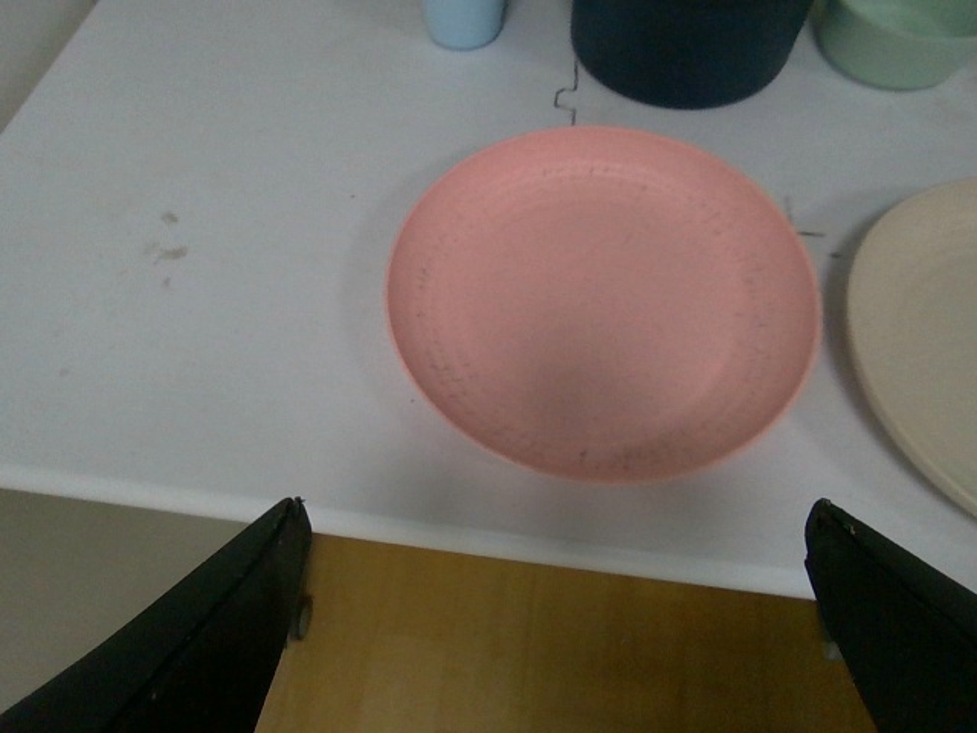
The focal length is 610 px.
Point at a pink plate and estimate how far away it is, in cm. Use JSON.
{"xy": [603, 298], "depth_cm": 34.6}
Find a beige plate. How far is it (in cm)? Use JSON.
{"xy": [931, 351], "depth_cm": 31.6}
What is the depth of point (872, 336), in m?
0.312
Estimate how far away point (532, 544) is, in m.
0.287
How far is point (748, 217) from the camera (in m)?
0.352
